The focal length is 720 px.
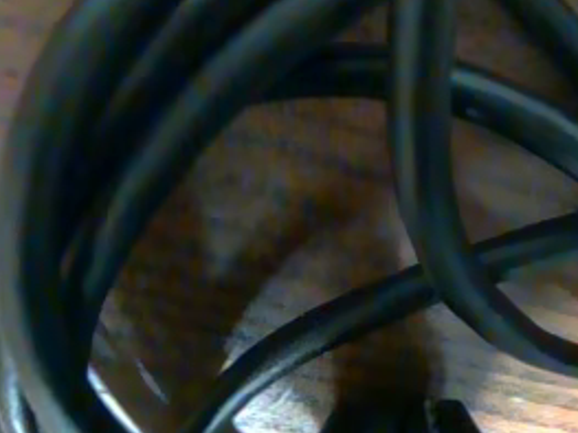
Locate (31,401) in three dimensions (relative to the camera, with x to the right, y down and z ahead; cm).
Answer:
(-2.5, 1.8, 7.5)

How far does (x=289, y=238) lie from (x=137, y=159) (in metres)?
0.020

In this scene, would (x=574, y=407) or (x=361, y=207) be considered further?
(x=574, y=407)

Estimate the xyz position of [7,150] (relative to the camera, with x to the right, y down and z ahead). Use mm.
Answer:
(-25, -6, 68)

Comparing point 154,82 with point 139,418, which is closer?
point 154,82

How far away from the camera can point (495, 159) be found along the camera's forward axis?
0.251 feet

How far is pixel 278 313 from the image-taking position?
8.5 centimetres

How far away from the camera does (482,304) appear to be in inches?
2.96

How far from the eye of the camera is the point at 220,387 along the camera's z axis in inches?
3.31

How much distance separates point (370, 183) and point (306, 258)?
0.038 ft

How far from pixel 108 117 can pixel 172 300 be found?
24 mm

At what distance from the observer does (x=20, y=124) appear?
2.63 inches

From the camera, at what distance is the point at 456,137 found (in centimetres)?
7.5

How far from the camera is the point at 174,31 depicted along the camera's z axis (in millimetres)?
64

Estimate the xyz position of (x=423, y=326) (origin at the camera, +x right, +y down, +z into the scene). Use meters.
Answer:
(0.017, 0.014, 0.087)

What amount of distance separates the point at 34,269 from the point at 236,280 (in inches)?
0.84

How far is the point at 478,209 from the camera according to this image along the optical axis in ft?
0.261

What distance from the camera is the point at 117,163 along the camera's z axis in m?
0.069

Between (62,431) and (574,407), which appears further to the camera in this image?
(574,407)

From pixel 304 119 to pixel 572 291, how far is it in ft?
0.138

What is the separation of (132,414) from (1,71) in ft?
0.142
